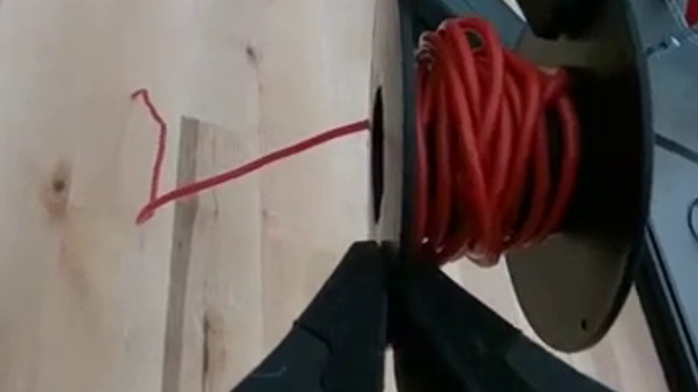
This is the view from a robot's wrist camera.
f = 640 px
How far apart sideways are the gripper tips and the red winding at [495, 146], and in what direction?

Right: 1.6 cm.

